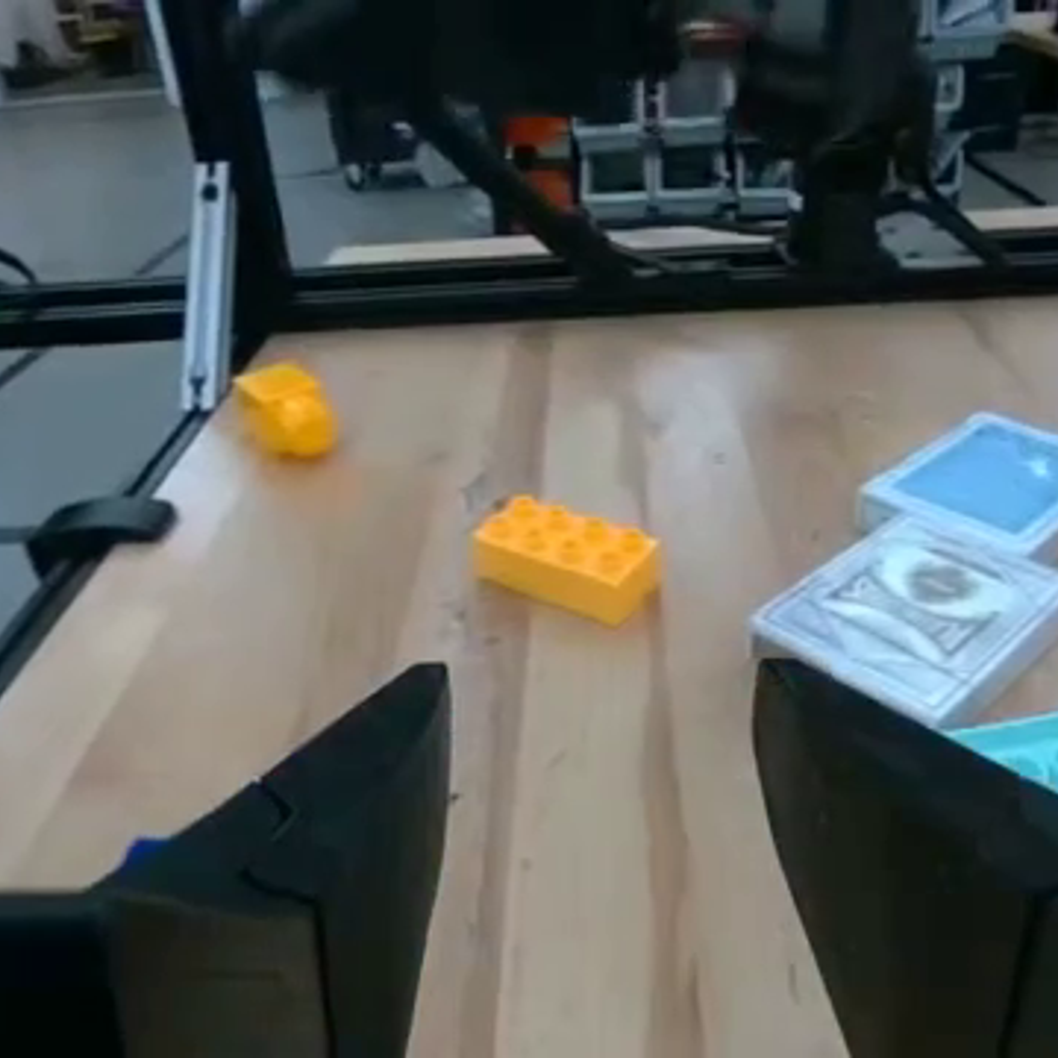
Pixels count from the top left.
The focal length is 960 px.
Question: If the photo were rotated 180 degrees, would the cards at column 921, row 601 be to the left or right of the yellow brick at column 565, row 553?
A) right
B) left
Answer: B

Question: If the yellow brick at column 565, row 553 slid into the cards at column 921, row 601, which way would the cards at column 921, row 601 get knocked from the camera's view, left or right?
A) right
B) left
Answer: A

